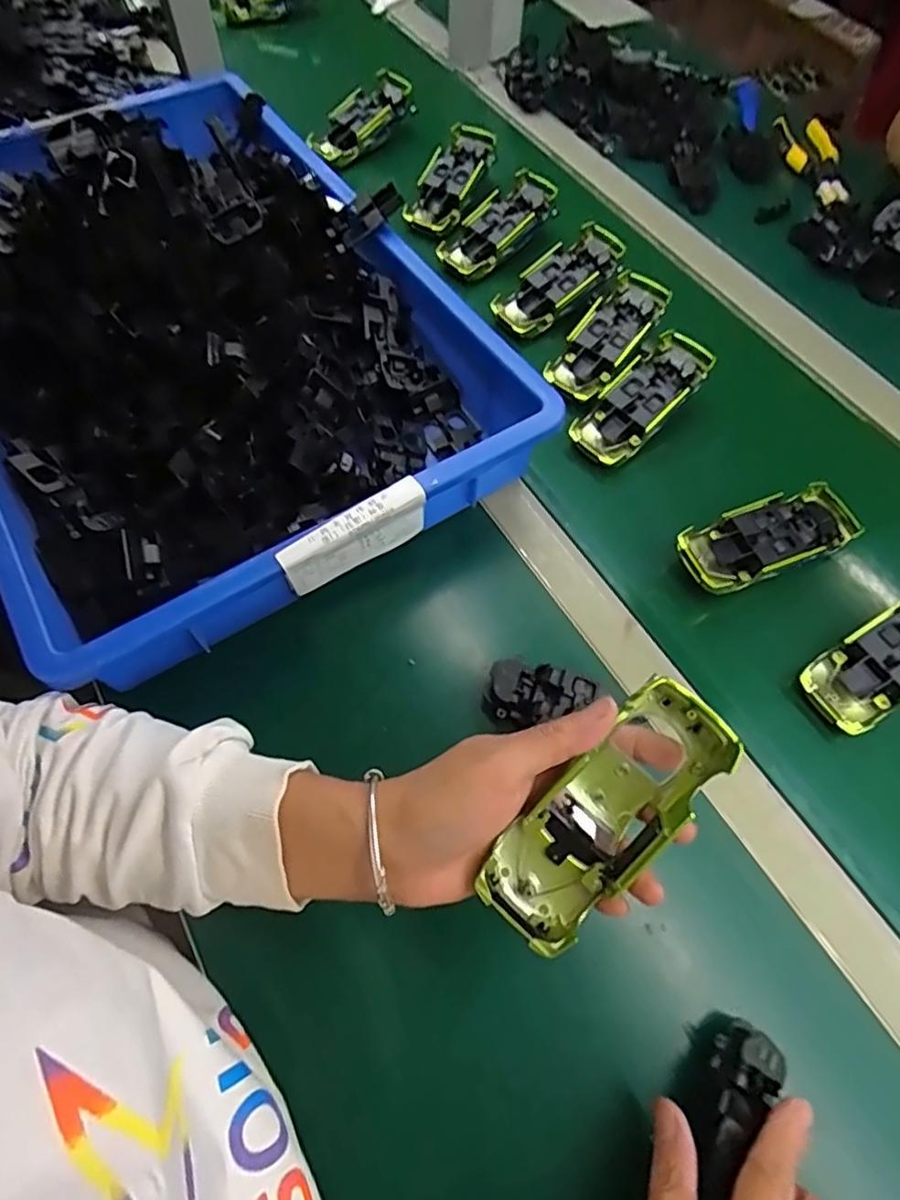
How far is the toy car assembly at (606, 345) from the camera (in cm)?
54.7
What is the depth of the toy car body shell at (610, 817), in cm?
29.2
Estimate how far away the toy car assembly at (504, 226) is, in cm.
61.8
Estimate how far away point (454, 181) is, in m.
0.637
